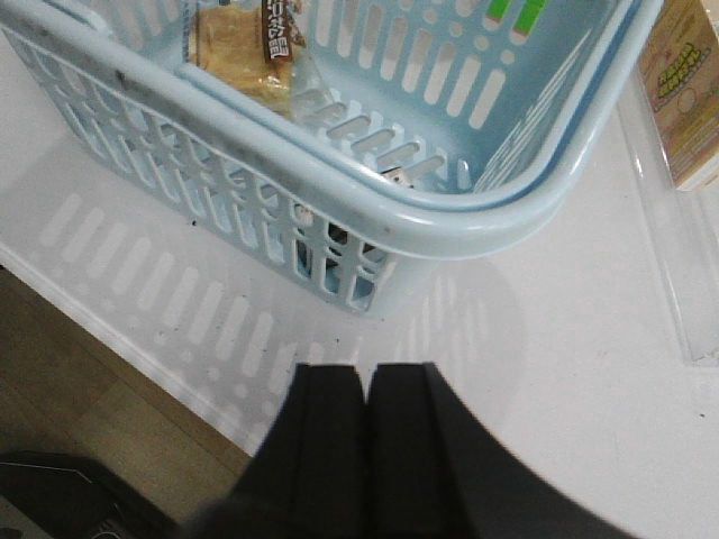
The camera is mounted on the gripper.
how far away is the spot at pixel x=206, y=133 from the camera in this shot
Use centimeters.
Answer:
19.8 cm
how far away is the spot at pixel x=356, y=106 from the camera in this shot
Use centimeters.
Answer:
43.2 cm
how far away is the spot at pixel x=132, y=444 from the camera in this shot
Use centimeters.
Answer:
106.1 cm
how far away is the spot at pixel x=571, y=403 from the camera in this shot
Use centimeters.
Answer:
35.6 cm
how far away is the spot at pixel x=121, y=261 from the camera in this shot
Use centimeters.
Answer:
36.0 cm
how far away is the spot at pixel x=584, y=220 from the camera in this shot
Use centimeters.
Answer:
41.9 cm
